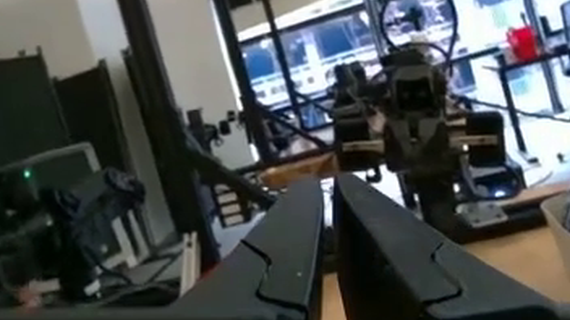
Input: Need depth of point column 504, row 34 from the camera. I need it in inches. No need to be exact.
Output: 185 inches
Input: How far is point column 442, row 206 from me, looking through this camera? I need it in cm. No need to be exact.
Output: 75 centimeters
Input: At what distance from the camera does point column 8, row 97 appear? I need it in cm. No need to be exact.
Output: 319 centimeters
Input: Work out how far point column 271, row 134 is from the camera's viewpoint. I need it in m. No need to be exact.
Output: 2.15 meters
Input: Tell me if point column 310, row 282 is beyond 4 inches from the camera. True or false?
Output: false
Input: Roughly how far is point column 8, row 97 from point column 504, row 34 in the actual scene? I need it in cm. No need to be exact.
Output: 405 centimeters
